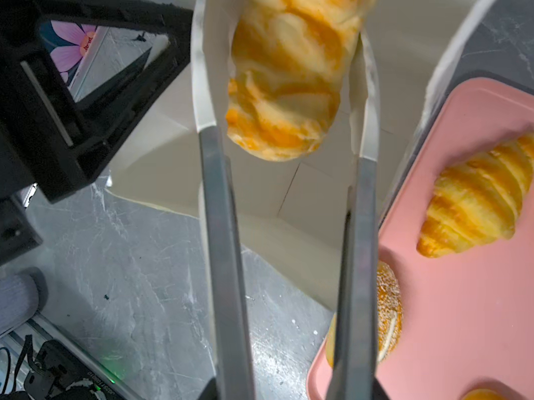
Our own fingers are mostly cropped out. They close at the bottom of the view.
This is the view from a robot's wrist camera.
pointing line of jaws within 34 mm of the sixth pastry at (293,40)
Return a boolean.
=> False
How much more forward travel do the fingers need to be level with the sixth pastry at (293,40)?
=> 8.3 cm.
